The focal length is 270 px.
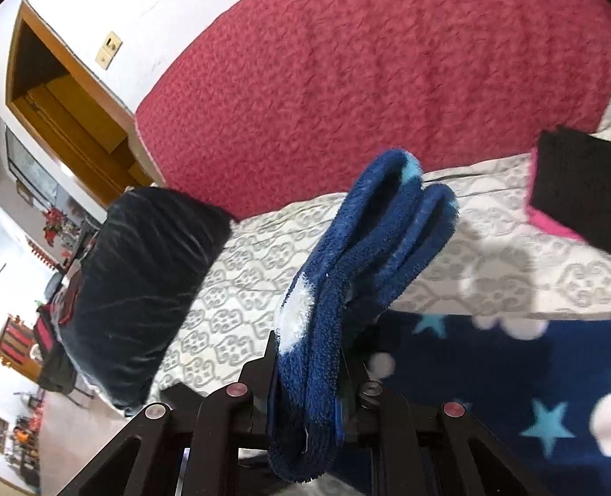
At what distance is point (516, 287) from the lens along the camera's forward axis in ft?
0.860

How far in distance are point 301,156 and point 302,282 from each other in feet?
1.602

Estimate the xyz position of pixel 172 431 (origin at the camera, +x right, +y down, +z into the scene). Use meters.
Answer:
(-0.039, 0.053, 0.058)

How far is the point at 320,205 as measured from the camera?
1.926 ft

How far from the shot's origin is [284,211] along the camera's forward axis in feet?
2.129

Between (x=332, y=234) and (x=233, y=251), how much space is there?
64.9cm

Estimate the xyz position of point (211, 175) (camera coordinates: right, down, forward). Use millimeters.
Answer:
(-247, -193, 669)

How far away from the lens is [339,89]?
1.347 feet

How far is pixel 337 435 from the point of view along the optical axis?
6.3 centimetres

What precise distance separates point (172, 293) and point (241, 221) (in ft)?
0.944

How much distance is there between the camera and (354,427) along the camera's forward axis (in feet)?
0.206

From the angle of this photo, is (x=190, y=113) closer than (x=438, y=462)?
No

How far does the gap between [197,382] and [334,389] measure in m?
0.484

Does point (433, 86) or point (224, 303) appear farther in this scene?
point (224, 303)

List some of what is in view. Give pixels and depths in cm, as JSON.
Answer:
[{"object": "red blanket", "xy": [368, 71], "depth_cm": 36.3}]

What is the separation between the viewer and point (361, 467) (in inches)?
8.17

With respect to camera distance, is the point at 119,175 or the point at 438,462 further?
the point at 119,175

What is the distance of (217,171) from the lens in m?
0.652
